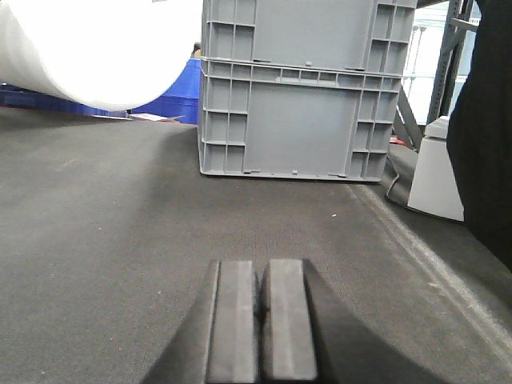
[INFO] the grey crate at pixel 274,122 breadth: 22.9 cm.
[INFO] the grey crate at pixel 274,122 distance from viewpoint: 82.5 cm.
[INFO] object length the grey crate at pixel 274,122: 40.2 cm.
